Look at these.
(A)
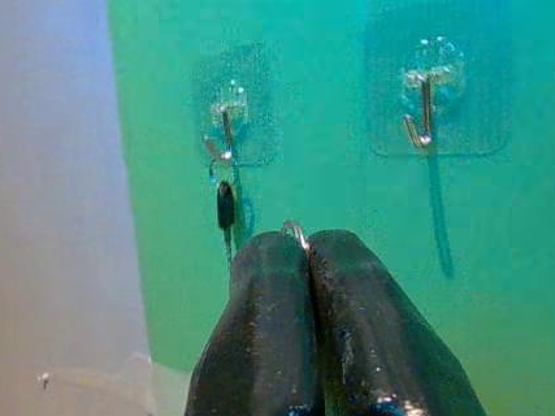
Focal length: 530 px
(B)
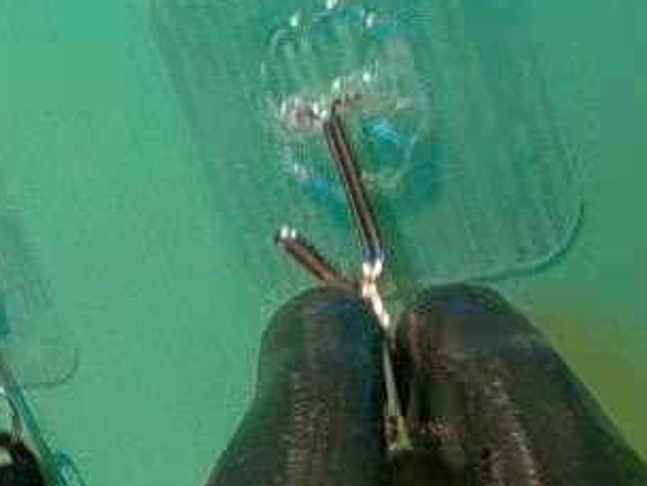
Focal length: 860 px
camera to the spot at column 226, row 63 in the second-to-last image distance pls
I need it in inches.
10
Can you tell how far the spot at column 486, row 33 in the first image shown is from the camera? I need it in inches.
7
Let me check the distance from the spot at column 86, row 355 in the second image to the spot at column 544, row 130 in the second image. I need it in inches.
4
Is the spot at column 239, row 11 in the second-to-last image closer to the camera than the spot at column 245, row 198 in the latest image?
No
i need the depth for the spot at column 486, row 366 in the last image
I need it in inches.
3
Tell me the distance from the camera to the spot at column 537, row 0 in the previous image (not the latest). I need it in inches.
7
